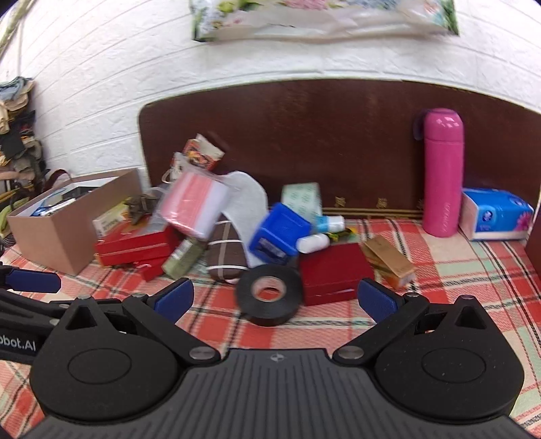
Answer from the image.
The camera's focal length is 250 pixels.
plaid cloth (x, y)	(473, 270)
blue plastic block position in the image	(281, 237)
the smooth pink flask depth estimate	308 mm
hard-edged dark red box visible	Yes
